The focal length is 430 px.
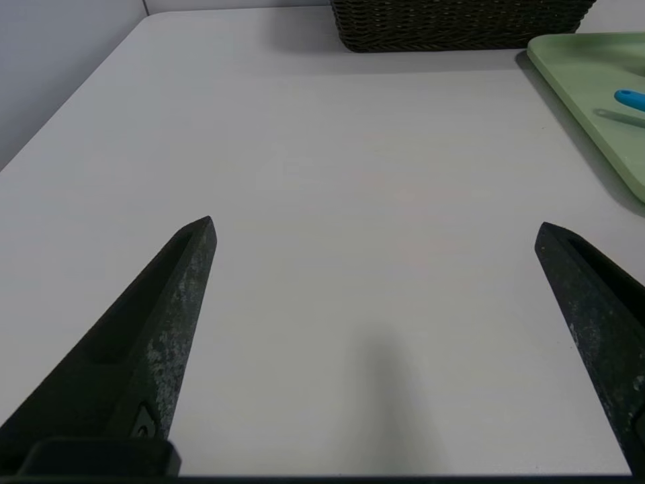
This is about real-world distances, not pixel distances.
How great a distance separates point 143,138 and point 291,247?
180mm

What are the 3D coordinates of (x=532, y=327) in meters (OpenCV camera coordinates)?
(0.099, 0.040, 0.198)

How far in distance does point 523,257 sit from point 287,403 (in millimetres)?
146

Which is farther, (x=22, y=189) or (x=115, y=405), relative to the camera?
(x=22, y=189)

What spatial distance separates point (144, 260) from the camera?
248 mm

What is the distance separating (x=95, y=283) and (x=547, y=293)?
0.24 metres

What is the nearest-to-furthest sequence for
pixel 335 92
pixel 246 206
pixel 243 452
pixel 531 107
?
1. pixel 243 452
2. pixel 246 206
3. pixel 531 107
4. pixel 335 92

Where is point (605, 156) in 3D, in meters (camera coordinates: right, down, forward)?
(0.192, -0.058, 0.284)

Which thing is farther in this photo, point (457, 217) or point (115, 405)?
point (457, 217)

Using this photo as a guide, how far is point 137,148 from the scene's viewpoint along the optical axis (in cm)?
33.6

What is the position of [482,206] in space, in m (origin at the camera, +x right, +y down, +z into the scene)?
(0.098, -0.022, 0.261)

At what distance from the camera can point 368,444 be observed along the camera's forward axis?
166mm

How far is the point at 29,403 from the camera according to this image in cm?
6.8

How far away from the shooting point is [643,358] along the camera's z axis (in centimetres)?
7.6

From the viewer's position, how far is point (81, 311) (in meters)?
0.22

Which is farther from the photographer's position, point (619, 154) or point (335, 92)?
point (335, 92)

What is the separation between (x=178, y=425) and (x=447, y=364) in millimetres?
116

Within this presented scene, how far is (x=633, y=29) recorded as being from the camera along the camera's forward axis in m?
0.45

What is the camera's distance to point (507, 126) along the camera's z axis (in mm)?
325

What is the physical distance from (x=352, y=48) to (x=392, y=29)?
4.5 cm

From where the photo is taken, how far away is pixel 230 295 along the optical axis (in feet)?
0.74

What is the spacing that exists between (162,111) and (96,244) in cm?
16.2

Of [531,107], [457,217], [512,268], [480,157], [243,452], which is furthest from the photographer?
[531,107]
